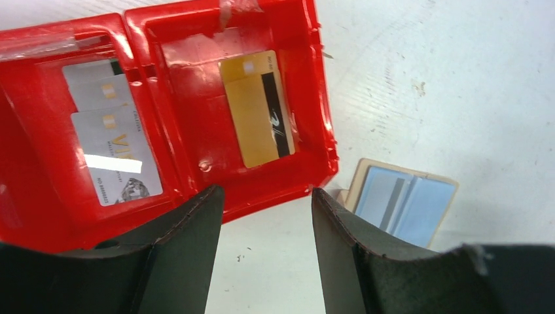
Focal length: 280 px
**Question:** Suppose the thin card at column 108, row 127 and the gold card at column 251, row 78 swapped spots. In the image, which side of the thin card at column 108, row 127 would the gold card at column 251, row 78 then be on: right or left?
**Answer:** left

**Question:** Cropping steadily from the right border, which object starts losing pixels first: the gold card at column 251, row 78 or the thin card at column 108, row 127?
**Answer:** the gold card

